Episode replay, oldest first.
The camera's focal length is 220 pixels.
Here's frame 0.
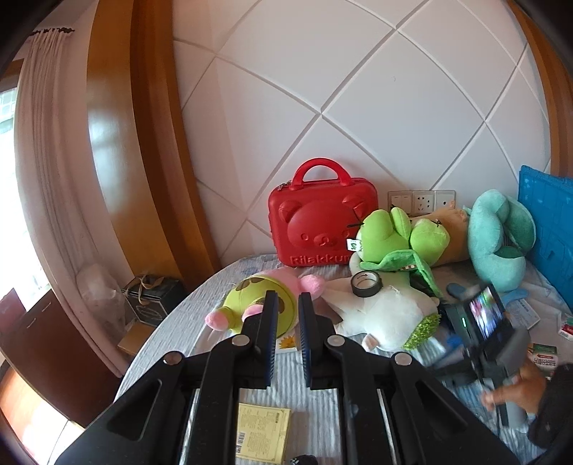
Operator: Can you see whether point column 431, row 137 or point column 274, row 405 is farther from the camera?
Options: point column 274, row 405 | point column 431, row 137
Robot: point column 431, row 137
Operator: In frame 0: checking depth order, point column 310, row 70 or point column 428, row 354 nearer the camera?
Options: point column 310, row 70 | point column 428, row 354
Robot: point column 428, row 354
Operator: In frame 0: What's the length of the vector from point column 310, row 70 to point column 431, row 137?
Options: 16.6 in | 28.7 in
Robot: 16.6 in
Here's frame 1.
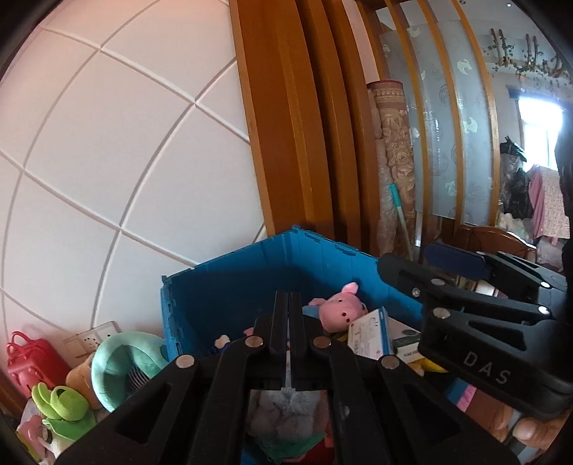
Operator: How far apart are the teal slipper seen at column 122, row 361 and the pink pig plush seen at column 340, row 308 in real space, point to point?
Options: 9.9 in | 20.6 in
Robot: 20.6 in
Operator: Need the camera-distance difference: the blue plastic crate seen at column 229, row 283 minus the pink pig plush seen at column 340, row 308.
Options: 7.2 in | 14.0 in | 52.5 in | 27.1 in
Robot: 7.2 in
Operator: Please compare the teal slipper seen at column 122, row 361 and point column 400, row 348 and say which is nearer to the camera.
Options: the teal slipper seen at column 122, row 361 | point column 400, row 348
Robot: point column 400, row 348
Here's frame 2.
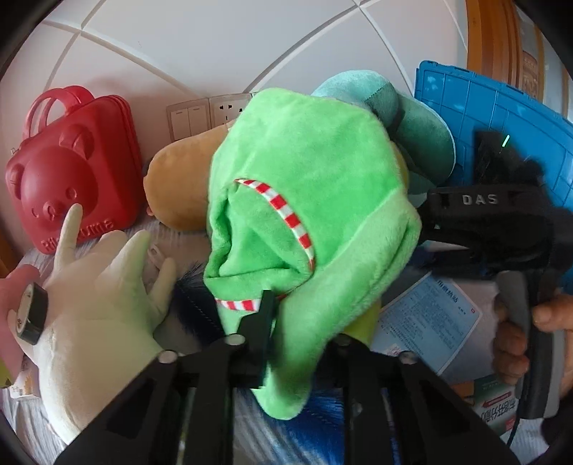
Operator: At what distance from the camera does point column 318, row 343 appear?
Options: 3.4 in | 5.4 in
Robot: 3.4 in
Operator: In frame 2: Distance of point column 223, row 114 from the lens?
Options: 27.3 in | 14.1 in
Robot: 14.1 in
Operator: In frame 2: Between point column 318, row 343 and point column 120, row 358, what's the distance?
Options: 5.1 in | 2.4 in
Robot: 5.1 in
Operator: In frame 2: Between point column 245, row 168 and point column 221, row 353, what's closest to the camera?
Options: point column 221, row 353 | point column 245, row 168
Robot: point column 221, row 353
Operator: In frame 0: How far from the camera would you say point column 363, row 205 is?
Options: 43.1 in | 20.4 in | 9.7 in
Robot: 20.4 in
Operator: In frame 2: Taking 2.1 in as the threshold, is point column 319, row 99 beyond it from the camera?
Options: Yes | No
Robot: Yes
